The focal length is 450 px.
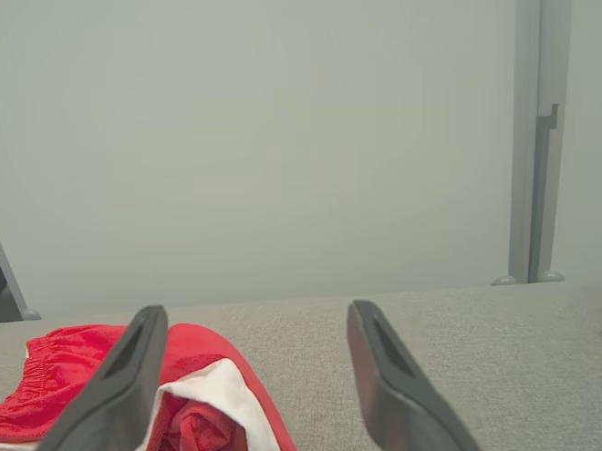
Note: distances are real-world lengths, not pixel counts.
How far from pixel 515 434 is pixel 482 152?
52.0 cm

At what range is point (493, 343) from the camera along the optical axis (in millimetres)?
362

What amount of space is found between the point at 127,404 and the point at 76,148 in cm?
81.1

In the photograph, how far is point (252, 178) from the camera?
2.491ft

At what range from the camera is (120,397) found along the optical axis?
7.3 centimetres

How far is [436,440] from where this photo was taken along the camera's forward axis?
7.1cm

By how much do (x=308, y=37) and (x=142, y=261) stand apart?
1.574ft

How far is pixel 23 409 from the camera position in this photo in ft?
0.94

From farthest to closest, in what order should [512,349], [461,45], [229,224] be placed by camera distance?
[229,224] → [461,45] → [512,349]

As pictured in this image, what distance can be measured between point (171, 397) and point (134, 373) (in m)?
0.18

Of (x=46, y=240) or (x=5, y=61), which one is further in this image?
(x=46, y=240)

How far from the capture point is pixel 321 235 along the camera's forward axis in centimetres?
77.2

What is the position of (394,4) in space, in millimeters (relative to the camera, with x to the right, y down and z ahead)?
(126, -302, 672)

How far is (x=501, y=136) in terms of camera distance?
27.63 inches

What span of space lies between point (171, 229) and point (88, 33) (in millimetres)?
339

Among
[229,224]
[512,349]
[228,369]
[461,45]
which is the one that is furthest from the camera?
[229,224]

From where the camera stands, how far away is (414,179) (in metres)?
0.73

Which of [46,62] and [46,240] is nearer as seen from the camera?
[46,62]

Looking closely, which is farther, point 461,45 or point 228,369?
point 461,45

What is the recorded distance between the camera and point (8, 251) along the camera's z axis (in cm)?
86.1

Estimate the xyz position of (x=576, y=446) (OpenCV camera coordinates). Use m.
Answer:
(0.153, 0.123, 0.252)

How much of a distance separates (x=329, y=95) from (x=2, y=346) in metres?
0.56

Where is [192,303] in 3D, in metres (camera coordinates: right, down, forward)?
(-0.211, 0.152, 0.843)
